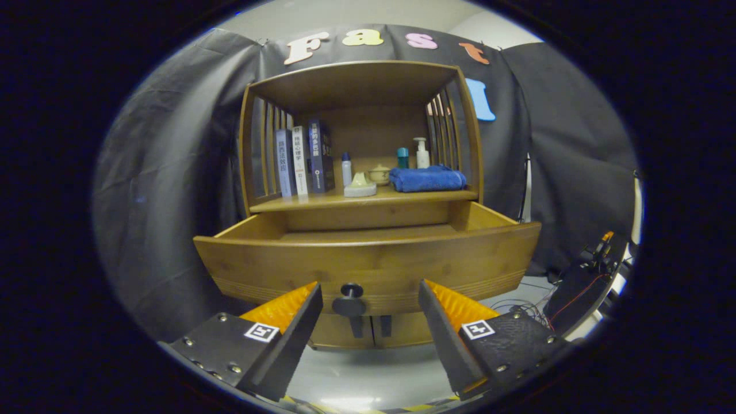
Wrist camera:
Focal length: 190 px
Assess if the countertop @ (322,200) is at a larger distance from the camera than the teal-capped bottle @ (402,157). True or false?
false
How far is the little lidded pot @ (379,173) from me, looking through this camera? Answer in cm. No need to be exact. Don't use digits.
fifty-nine centimetres
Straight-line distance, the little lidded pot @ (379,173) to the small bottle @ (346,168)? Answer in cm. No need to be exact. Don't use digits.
eleven centimetres
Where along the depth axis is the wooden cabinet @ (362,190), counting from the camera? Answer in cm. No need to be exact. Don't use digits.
forty-one centimetres
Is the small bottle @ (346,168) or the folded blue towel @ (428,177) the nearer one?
the folded blue towel
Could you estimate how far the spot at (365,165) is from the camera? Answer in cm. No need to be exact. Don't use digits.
sixty-nine centimetres
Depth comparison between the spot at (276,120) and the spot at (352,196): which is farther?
the spot at (276,120)
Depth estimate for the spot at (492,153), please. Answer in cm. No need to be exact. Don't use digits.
seventy-four centimetres
